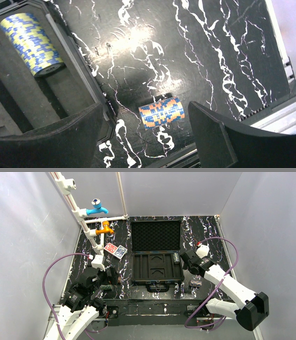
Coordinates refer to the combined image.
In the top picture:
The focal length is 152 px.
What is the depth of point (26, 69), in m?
0.190
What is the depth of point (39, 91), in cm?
19.4
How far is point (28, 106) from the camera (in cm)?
21.5
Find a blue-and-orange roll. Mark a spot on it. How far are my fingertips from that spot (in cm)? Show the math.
Where the fingertips would meet: at (146, 104), depth ≈ 14.9 cm
Blue-and-orange roll: at (161, 113), depth ≈ 23.6 cm
Forward = object depth - fingertip depth = 23.6 - 14.9 = 8.7 cm
Right of the fingertips ≈ 2.3 cm
Down from the fingertips ≈ 2.3 cm
Distance = √(forward² + right² + down²) = √(8.7² + 2.3² + 2.3²) = 9.3 cm
